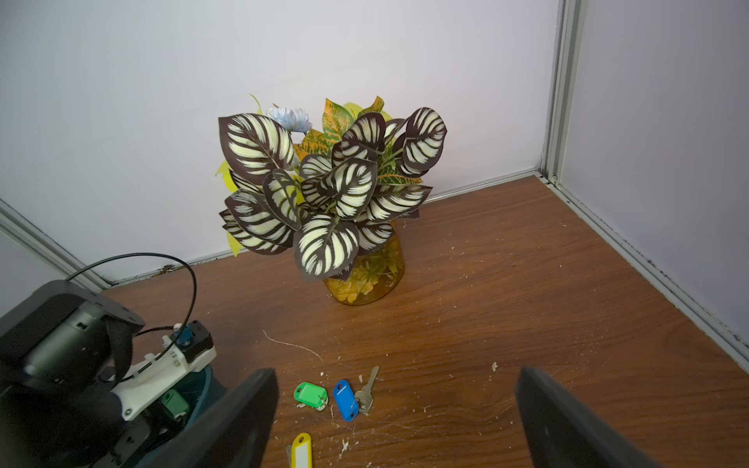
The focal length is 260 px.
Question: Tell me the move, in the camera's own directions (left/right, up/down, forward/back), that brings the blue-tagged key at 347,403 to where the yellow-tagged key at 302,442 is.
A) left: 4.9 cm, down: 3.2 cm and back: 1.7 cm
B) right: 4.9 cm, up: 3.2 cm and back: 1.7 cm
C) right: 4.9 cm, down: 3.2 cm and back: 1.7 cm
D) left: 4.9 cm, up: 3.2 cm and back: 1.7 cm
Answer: A) left: 4.9 cm, down: 3.2 cm and back: 1.7 cm

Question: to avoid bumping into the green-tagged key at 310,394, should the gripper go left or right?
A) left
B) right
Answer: B) right

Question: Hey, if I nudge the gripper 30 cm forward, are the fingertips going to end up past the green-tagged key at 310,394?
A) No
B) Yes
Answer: B) Yes

